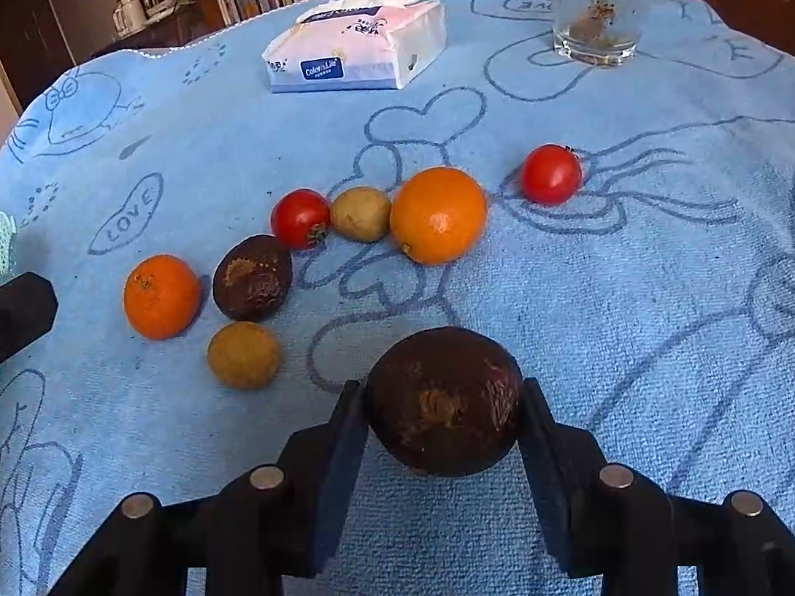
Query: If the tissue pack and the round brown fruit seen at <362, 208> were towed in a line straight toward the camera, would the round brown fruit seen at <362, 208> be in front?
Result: yes
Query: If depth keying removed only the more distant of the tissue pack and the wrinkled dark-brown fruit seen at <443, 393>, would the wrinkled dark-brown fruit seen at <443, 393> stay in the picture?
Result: yes
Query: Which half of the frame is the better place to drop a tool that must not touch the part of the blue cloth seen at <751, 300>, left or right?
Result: left
